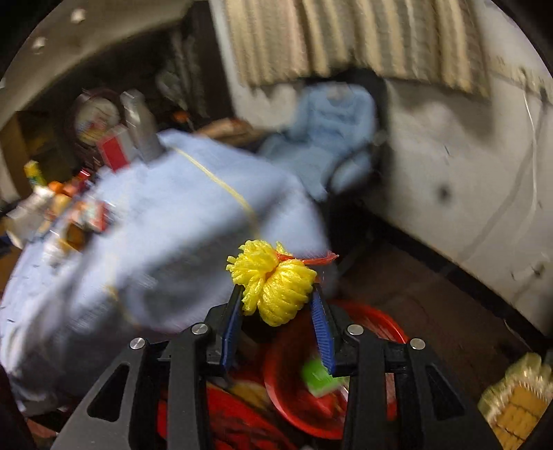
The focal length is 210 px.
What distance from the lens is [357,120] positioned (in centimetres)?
72.2

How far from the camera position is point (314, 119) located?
2.998 feet

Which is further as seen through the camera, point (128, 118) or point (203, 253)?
point (128, 118)

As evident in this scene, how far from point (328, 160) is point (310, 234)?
2.532 feet

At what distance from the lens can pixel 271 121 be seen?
55.05 inches

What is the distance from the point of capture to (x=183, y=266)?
174 mm

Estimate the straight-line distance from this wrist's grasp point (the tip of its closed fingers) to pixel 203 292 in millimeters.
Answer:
88

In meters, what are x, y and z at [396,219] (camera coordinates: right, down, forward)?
(0.614, -0.085, 0.988)

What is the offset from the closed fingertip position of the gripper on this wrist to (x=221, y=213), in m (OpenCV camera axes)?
(-0.054, -0.057, 0.066)

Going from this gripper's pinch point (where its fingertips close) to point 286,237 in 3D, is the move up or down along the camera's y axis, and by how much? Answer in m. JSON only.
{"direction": "up", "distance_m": 0.034}

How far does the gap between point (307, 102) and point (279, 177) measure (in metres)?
0.880

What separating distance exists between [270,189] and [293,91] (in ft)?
3.789

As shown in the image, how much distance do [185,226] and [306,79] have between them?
1063mm

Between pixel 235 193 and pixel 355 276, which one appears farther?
pixel 355 276

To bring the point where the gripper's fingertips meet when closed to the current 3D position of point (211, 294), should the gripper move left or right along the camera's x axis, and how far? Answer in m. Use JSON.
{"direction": "left", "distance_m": 0.062}

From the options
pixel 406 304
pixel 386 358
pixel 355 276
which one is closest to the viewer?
pixel 386 358

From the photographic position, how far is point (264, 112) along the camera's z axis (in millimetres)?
1399

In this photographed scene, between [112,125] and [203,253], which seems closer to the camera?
[203,253]

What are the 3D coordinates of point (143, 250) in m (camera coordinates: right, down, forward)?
(-0.134, 0.015, 0.182)

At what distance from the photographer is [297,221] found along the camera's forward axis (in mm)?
200

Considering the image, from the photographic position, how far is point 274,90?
3.808 ft

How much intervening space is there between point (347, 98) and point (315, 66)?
8.66 inches

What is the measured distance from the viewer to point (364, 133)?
703 mm

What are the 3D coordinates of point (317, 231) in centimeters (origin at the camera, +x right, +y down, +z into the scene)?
(3.6, -0.4, 19.4)

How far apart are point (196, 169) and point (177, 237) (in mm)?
168

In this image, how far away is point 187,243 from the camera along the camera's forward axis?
178mm

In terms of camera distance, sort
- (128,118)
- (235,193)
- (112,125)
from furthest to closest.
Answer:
1. (112,125)
2. (128,118)
3. (235,193)
